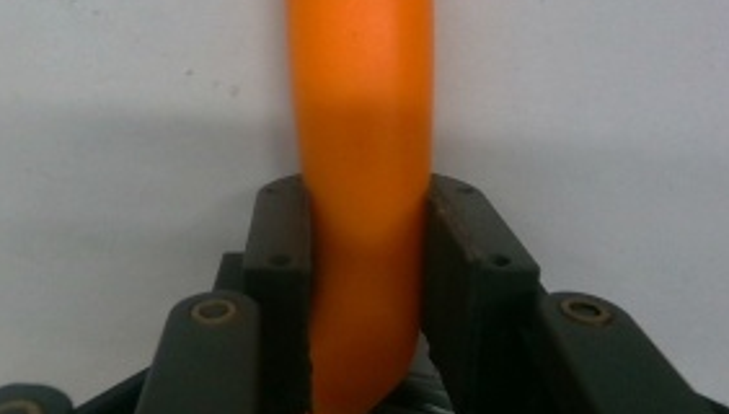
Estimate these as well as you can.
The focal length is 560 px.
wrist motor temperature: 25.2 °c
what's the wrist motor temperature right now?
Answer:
the wrist motor is at 25.2 °c.
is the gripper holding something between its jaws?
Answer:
yes, there's a long smooth object between the jaws.
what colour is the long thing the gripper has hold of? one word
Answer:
orange
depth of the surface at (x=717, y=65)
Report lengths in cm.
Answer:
11.1 cm
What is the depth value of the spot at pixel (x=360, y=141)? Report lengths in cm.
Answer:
8.1 cm
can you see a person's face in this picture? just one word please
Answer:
no
